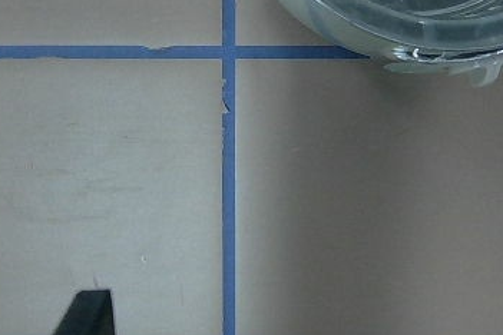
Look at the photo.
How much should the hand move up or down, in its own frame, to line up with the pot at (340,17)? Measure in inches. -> 2.5 up
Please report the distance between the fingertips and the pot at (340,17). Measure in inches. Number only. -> 9.1
